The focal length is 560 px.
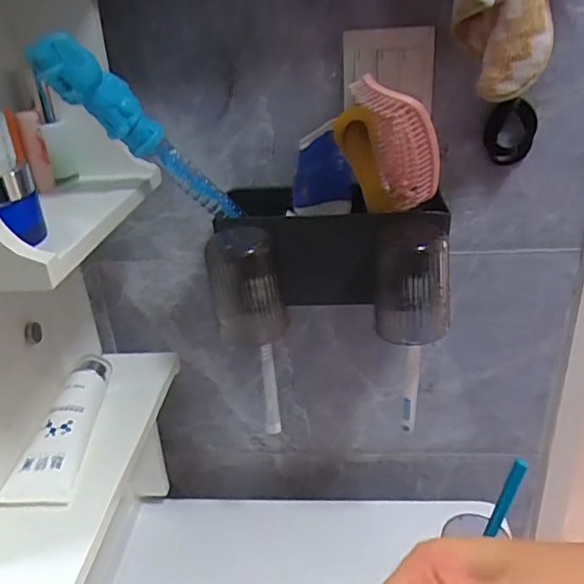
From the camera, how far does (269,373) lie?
57.0 centimetres

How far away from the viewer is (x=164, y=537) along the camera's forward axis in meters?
0.675

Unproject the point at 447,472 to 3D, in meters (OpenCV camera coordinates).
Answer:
(0.210, 0.245, 0.755)

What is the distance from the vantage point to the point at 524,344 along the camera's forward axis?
65.0 cm

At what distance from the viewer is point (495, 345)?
0.648 meters

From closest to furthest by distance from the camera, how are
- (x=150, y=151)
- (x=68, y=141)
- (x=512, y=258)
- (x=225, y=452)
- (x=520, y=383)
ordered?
(x=150, y=151)
(x=68, y=141)
(x=512, y=258)
(x=520, y=383)
(x=225, y=452)

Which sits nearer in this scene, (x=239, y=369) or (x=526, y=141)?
(x=526, y=141)

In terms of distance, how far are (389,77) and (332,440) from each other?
0.451m

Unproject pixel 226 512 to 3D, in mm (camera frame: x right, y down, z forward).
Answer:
(-83, 280, 709)

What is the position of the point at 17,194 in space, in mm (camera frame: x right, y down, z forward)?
(-176, -63, 358)

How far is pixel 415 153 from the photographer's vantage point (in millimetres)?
445

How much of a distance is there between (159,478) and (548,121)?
23.86 inches

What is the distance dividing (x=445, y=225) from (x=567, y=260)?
0.199m

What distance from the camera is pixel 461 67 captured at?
0.497 meters

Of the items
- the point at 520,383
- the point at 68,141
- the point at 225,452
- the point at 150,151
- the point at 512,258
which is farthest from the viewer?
the point at 225,452

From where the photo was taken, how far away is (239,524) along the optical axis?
0.695m

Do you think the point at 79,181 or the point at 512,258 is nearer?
the point at 79,181

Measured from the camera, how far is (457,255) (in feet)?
1.991

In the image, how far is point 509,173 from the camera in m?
0.559

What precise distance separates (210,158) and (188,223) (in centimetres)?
7.4

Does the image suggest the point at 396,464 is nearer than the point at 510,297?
No

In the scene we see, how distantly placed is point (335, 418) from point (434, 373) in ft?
0.457

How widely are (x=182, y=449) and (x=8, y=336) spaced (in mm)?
359
